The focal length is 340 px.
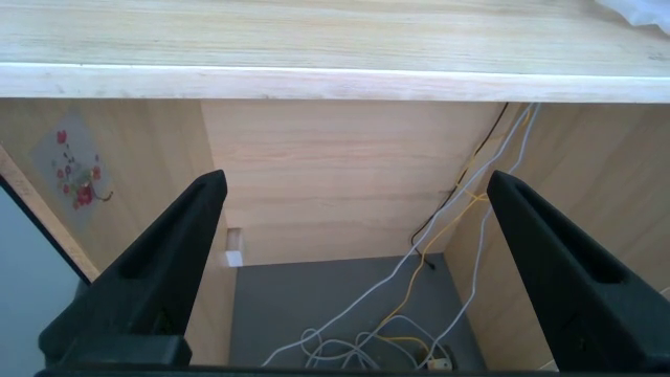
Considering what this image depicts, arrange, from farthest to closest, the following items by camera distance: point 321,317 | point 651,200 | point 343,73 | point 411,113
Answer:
point 321,317 → point 411,113 → point 651,200 → point 343,73

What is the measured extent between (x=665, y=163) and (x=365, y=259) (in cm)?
79.9

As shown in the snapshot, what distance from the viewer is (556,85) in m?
0.21

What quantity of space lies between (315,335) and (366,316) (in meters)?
0.17

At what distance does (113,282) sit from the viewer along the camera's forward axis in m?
0.08

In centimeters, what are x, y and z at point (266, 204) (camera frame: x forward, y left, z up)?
(92.4, 17.0, -2.0)

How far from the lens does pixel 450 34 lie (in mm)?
222

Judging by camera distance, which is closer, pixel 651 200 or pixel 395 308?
pixel 651 200

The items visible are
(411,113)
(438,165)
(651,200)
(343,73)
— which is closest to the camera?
(343,73)

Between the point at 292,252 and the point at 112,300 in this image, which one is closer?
the point at 112,300

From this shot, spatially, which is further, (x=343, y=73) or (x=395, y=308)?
(x=395, y=308)

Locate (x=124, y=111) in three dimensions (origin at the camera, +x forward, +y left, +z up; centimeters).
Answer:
(36.4, 21.7, 9.0)

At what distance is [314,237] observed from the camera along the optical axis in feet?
3.48

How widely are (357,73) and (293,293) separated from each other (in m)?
0.97

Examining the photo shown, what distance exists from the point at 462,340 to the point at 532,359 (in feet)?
0.77

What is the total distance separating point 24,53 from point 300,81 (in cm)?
14.0

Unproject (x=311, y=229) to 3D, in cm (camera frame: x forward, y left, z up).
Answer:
(103.2, 5.6, -9.7)

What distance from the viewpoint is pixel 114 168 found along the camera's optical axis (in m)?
0.34

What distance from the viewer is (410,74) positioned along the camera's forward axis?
192 mm

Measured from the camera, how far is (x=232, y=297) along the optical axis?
3.378 feet

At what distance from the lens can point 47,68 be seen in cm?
17.3

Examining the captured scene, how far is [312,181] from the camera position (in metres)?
0.88

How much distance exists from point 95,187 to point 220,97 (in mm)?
194
